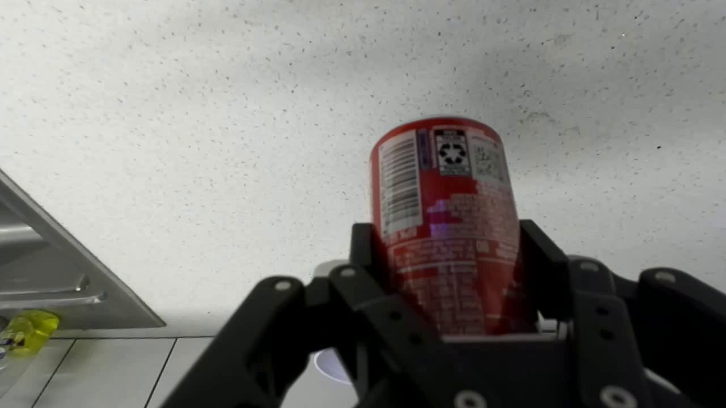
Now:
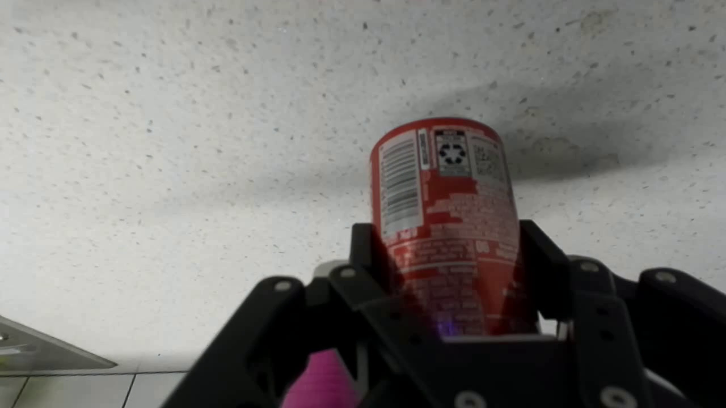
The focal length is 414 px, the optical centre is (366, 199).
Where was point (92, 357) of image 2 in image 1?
[148, 313]
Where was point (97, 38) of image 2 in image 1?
[286, 30]
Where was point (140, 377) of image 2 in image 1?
[180, 341]
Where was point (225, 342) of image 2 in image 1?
on the gripper
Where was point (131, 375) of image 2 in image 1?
[173, 339]
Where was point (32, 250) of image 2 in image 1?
[161, 187]
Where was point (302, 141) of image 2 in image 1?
[384, 106]
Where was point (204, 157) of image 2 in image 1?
[318, 113]
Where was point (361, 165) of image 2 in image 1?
hidden
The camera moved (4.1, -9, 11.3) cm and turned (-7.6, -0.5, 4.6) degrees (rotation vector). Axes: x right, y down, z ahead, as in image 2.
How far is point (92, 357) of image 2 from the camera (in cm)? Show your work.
Same point in image 1: (148, 313)
Lens distortion: small
Without the rotation = (148, 313) rotated by (7.6, 0.5, -4.6) degrees = (166, 272)
Parallax in y = 272 - 357 = -85 px
Pixels from centre = 272 - 199 = 73 px
Depth = (focal length * move down - pixels from centre * move ahead) / parallax = (414 * (-9) - 73 * 11.3) / (-85) = (-3726 - 824.9) / (-85) = -4550.9 / (-85) = 53.5 cm
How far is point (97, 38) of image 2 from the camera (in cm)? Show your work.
Same point in image 1: (286, 30)
Lens distortion: small
Without the rotation = (286, 30) rotated by (7.6, 0.5, -4.6) degrees = (268, -30)
Parallax in x = 268 - 97 = 171 px
Pixels from centre = 268 - 366 = -98 px
Depth = (focal length * move right - pixels from centre * move ahead) / parallax = (414 * 4.1 - (-98) * 11.3) / 171 = (1697.4 - (-1107.4)) / 171 = 2804.8 / 171 = 16.4 cm
